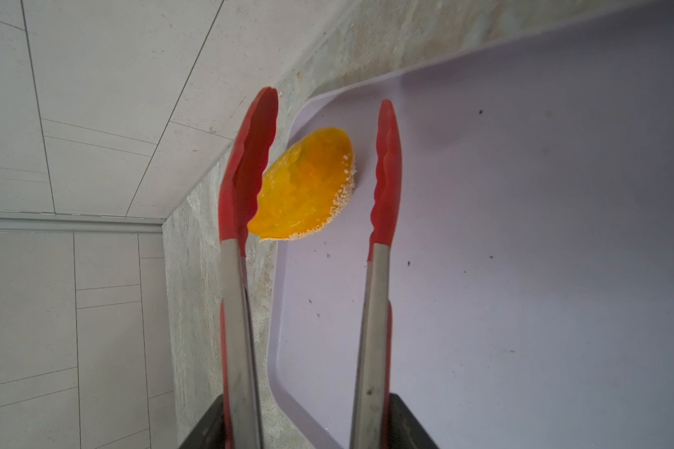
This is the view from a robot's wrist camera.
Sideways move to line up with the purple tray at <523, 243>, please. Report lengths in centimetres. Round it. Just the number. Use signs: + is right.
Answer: 10
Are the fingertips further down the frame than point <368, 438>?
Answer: no
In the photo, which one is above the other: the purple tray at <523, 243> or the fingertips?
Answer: the purple tray at <523, 243>
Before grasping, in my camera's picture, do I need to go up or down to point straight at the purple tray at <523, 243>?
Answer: up
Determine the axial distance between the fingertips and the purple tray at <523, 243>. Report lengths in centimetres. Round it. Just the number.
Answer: 6
